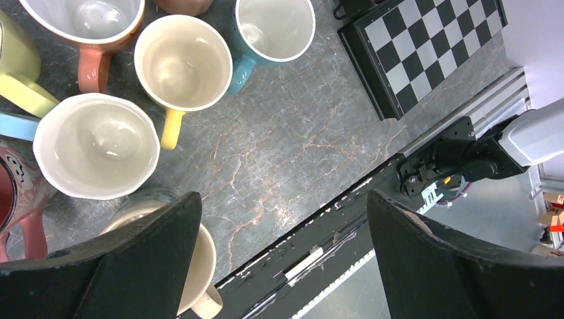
The remaining forward travel before the fingers are even with the pink mug near (x=26, y=189) is 37 mm.
The Euclidean distance from the gripper fingertips to the orange mug near (x=98, y=24) is 292 mm.
The side of the gripper that the light blue handle near (x=243, y=64) is on is the left.
Looking down the gripper's axis, the fingertips are behind the light blue handle near (x=243, y=64) by 171 mm.
